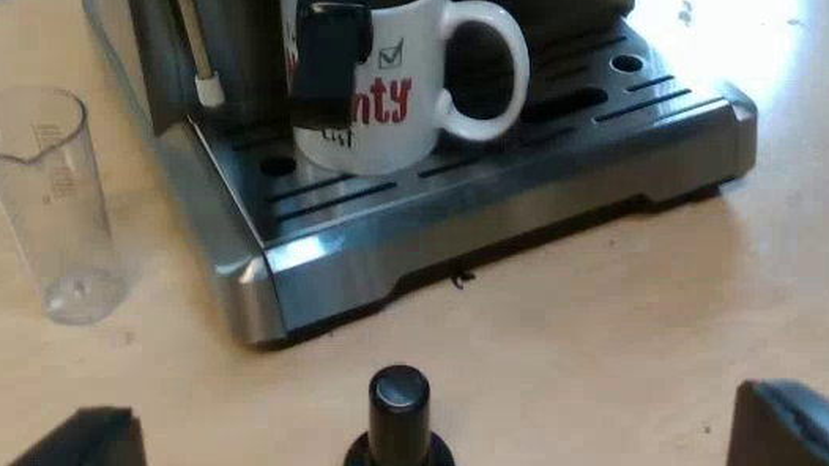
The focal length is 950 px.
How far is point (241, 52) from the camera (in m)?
0.493
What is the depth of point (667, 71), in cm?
56.0
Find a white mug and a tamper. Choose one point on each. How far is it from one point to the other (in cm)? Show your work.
White mug: at (391, 85), depth: about 45.2 cm
Tamper: at (399, 455), depth: about 39.1 cm
Gap across the image: about 16.2 cm
Depth gap = 45.2 - 39.1 = 6.1 cm
Distance = sqrt(gap across the image^2 + depth gap^2) = sqrt(16.2^2 + 6.1^2) = 17.3 cm
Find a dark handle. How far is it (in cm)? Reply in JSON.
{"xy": [331, 16], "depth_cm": 33.4}
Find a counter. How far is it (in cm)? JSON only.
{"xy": [646, 367], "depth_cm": 47.5}
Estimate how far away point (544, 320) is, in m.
0.496
